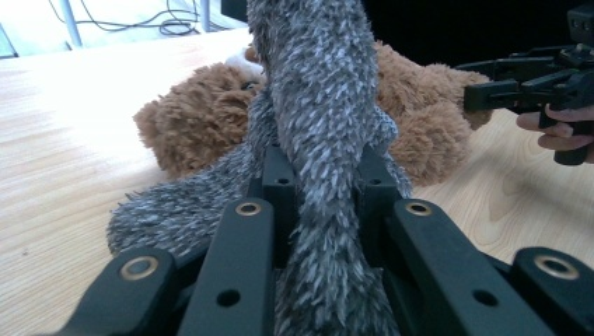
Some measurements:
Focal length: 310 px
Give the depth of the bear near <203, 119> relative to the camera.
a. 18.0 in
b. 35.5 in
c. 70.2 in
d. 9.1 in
d.
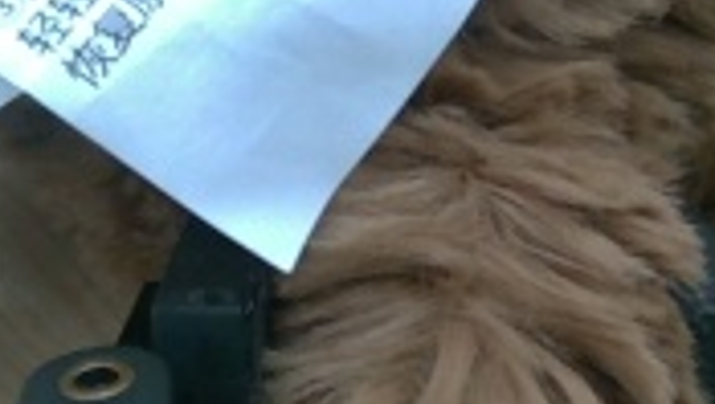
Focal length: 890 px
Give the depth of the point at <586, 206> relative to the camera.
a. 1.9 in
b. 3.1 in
b.
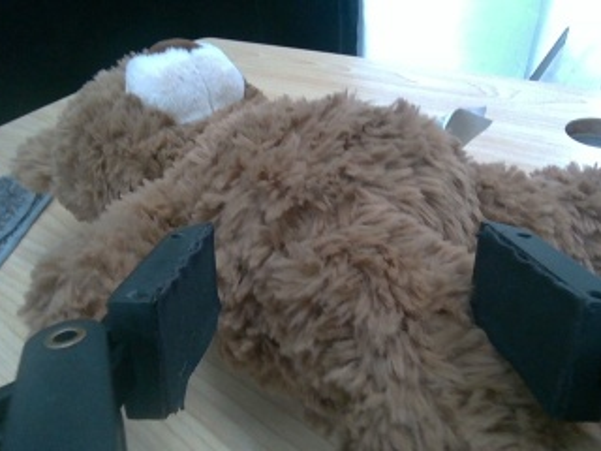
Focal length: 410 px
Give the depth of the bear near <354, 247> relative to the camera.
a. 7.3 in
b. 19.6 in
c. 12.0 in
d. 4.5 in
d.
